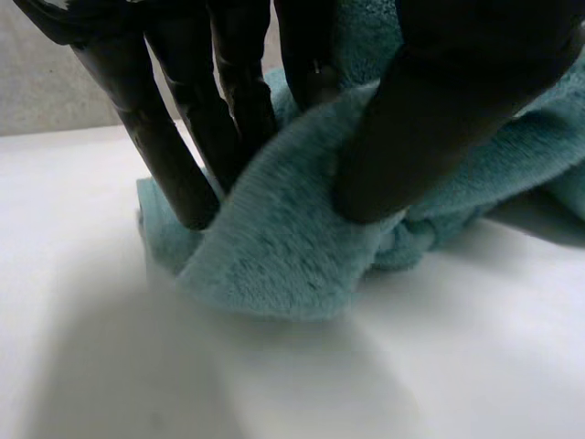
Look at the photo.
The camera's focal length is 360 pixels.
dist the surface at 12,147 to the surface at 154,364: 44.5 cm
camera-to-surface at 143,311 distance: 24.2 cm
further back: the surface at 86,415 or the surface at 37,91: the surface at 37,91
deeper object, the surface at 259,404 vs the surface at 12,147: the surface at 12,147
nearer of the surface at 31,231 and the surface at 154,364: the surface at 154,364
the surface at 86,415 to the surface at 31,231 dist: 21.4 cm
